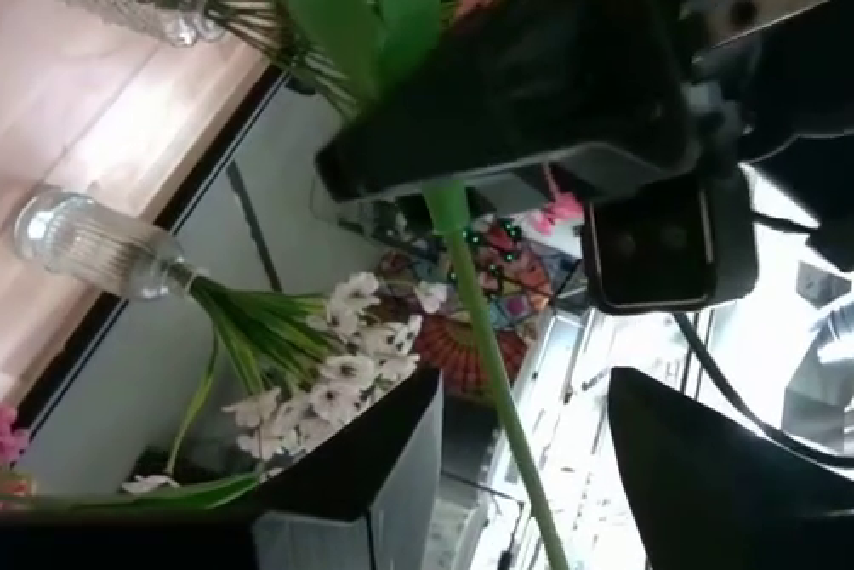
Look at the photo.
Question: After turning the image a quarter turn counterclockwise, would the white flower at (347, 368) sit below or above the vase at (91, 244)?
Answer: above

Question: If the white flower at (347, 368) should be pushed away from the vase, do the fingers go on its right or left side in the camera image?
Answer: left

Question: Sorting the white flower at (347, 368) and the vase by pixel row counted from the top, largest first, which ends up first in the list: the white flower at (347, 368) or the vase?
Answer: the white flower

